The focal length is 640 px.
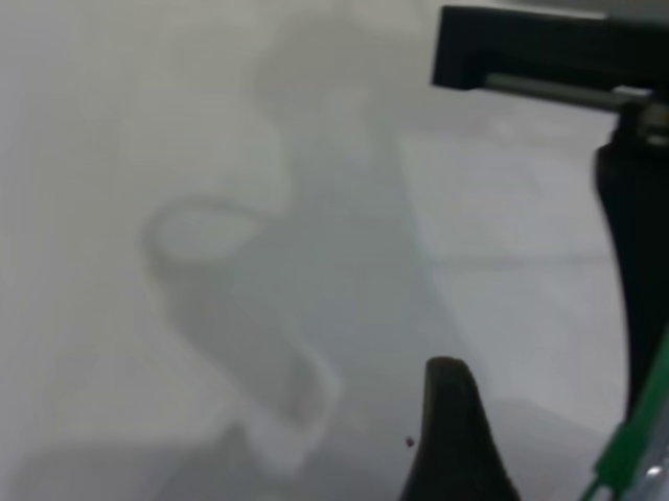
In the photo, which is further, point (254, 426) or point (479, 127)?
point (479, 127)

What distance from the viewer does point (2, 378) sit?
0.243m

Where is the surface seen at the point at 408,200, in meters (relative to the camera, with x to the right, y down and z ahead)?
(0.030, -0.026, 0.292)

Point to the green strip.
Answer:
[625, 454]

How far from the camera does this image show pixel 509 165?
1.008 feet

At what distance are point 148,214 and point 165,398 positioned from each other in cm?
7.9

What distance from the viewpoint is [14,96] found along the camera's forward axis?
28.5 centimetres

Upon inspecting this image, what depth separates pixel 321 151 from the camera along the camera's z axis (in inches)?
11.57

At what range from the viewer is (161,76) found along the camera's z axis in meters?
0.300

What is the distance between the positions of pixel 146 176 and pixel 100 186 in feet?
0.063

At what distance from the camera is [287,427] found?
250mm

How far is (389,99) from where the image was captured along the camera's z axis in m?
0.309

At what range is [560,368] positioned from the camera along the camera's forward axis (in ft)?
0.903

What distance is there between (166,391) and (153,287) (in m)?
0.044

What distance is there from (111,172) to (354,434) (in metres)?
0.152

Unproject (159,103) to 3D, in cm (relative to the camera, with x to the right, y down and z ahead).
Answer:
(-8.3, -7.1, 29.5)
